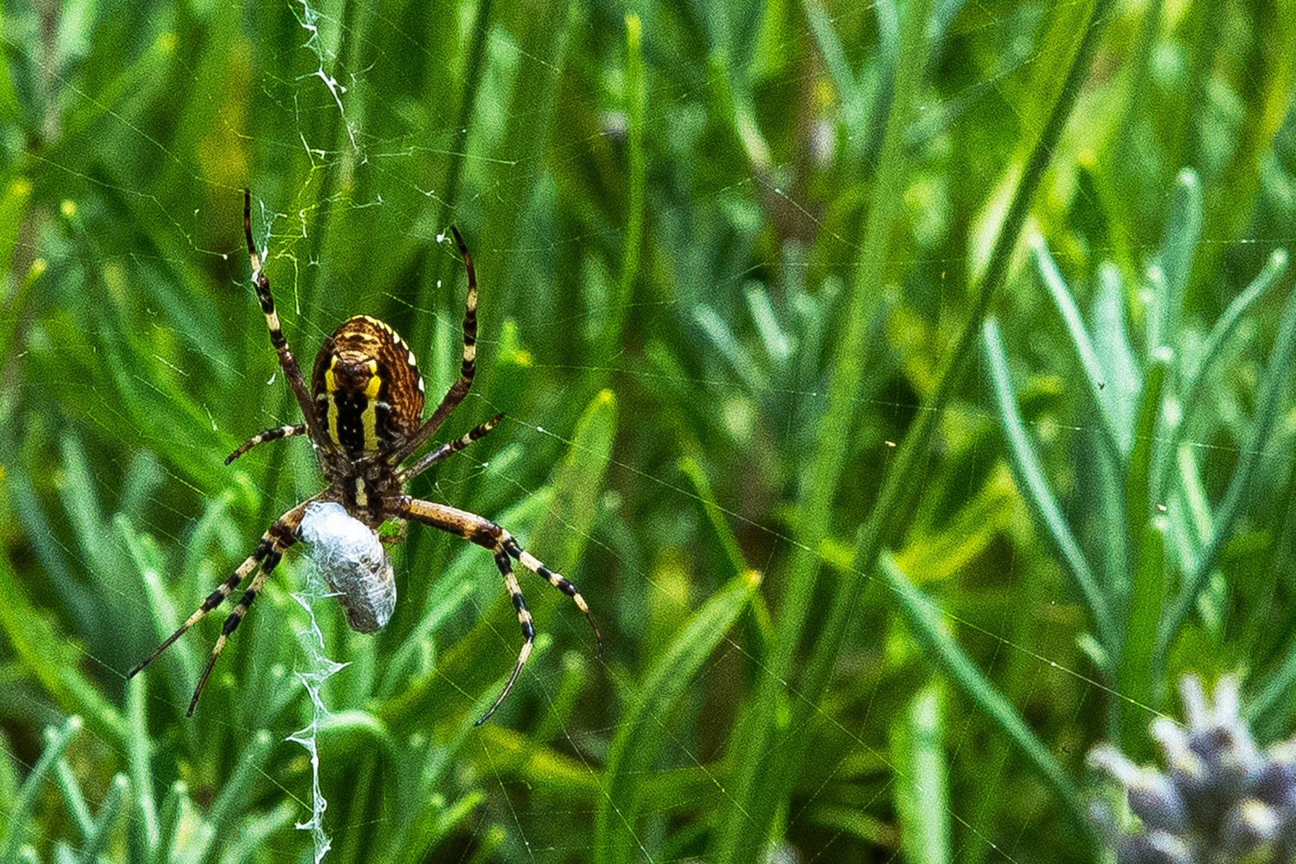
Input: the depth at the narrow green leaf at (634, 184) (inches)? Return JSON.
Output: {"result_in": 6}
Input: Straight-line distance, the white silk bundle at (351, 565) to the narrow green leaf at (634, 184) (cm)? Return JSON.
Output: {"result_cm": 3}
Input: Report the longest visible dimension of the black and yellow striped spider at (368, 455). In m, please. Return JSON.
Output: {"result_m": 0.04}
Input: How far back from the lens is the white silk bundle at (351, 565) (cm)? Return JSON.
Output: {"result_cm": 15}
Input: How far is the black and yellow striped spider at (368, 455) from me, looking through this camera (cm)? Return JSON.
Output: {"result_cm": 18}
